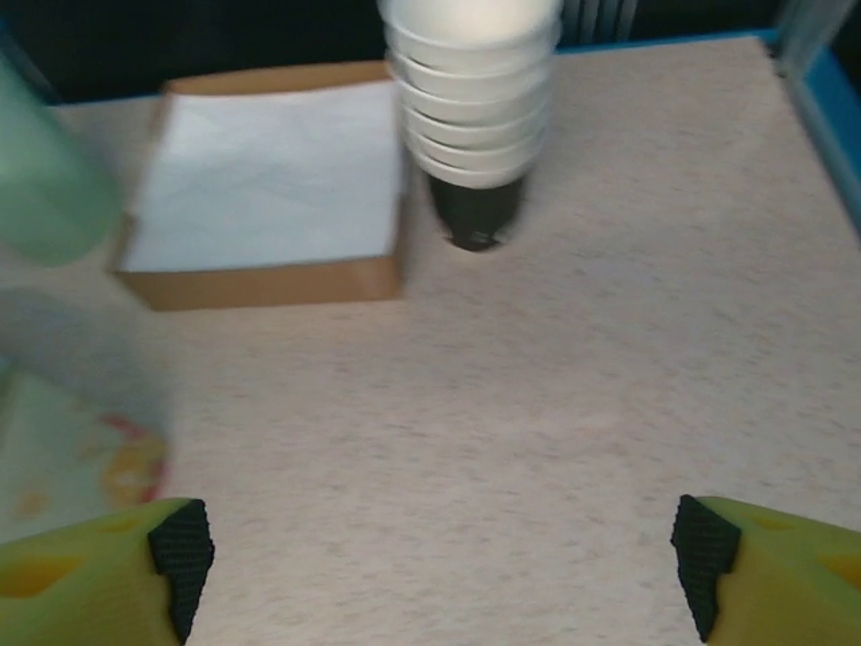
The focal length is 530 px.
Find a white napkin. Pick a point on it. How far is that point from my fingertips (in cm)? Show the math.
Where the fingertips would meet: at (440, 524), depth ≈ 9.3 cm
White napkin: at (261, 181), depth ≈ 41.7 cm
Forward = object depth - fingertip depth = 41.7 - 9.3 = 32.4 cm
Right of the fingertips ≈ -13.7 cm
Down from the fingertips ≈ -15.2 cm
Straight-line distance = sqrt(forward^2 + right^2 + down^2) = sqrt(32.4^2 + (-13.7)^2 + (-15.2)^2) = 38.3 cm
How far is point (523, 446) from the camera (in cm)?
34.7
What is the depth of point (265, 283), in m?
0.385
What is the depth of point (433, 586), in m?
0.313
